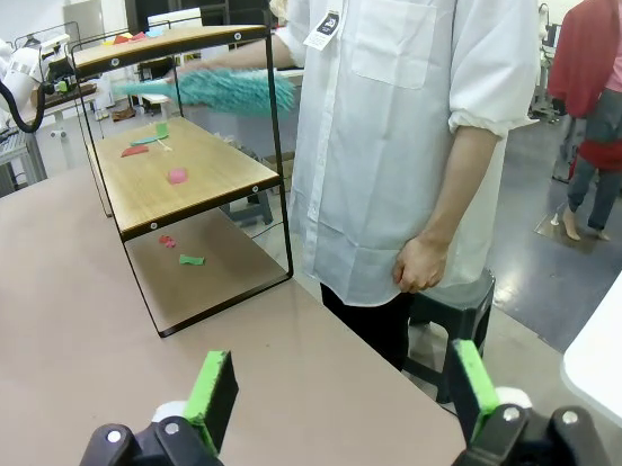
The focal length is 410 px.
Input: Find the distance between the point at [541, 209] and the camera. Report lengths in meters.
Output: 2.245
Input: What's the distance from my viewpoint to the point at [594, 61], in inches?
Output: 59.5
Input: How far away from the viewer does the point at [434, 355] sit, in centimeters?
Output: 133.7
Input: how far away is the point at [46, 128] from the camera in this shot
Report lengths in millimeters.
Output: 4092
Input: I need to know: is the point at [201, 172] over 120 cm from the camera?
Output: Nope.
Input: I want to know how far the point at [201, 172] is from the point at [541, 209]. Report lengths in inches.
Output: 91.8
